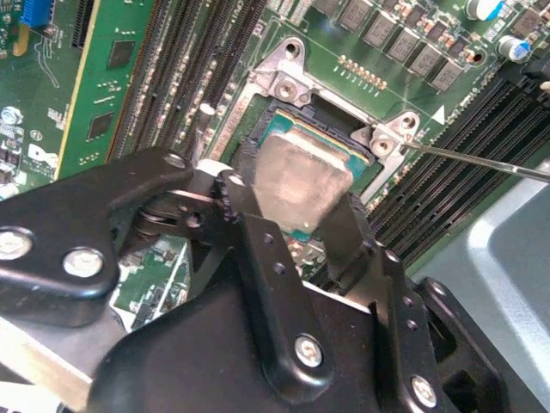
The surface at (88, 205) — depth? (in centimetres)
The depth is 7.1 centimetres.
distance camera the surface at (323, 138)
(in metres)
Roughly 0.141 metres from the viewpoint.
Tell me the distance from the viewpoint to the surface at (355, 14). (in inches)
4.5 inches or so.
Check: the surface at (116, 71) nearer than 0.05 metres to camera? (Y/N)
N
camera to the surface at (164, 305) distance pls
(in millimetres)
The depth is 215 millimetres.
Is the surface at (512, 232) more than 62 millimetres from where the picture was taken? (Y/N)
Y
